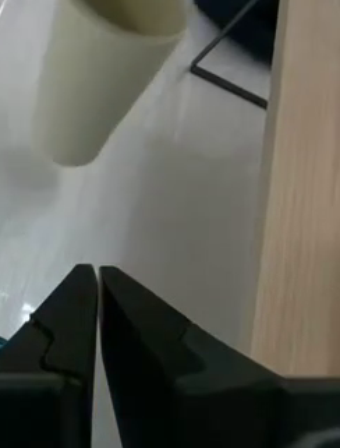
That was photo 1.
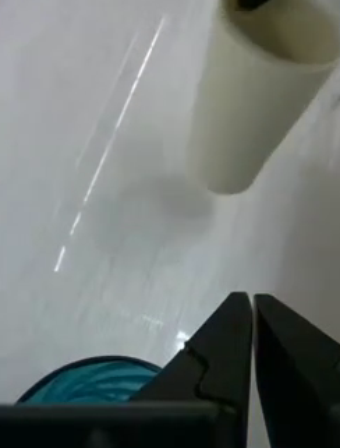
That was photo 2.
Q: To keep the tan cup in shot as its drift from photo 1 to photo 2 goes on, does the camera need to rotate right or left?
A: right
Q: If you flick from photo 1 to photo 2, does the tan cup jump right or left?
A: right
